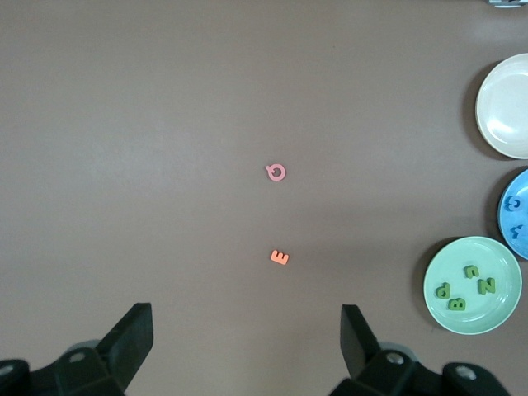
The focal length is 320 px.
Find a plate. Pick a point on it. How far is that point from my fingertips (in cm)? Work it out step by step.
Where the fingertips would meet: pixel (246, 322), depth ≈ 16.4 cm
Plate: pixel (473, 280), depth ≈ 64.9 cm
Ahead = object depth − fingertip depth = 64.9 − 16.4 = 48.5 cm
Right of the fingertips ≈ 43.5 cm
Down from the fingertips ≈ 9.9 cm
Total distance = √(ahead² + right² + down²) = √(48.5² + 43.5² + 9.9²) = 65.9 cm
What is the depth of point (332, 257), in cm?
64.0
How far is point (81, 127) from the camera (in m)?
0.606
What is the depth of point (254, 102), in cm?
61.4
